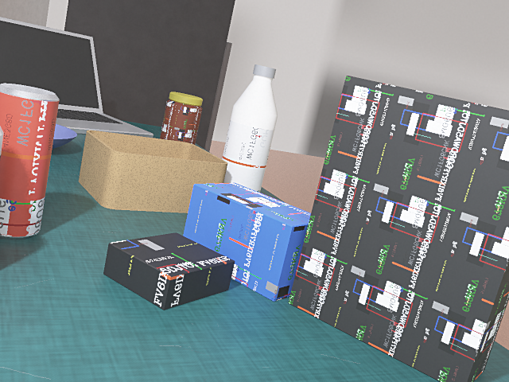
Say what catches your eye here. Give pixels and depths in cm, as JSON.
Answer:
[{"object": "jar", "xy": [181, 118], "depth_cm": 109.7}, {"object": "bottle", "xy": [251, 131], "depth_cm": 75.1}]

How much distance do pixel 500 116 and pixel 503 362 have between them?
226 millimetres

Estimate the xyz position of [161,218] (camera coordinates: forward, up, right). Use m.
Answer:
(0.670, -0.033, -0.110)

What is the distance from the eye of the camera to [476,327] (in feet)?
1.34

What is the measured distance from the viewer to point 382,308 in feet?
1.48

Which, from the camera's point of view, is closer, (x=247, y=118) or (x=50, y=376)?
(x=50, y=376)

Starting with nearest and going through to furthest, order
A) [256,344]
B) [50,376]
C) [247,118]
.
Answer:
[50,376] < [256,344] < [247,118]

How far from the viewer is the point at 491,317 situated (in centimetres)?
40.9

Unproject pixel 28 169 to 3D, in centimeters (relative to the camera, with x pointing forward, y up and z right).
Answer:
(49.1, 1.8, -19.8)

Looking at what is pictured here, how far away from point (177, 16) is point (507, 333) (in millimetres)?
1849

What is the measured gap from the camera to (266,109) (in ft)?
2.46

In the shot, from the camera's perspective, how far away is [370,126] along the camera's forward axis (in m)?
0.45

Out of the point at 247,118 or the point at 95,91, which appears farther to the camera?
the point at 95,91

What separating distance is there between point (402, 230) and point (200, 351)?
0.18m

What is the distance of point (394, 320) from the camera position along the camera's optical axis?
44.6 cm

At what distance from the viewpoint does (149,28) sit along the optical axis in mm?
2059

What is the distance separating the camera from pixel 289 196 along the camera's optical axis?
4.02 m

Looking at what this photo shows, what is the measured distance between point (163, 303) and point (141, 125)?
0.98 m
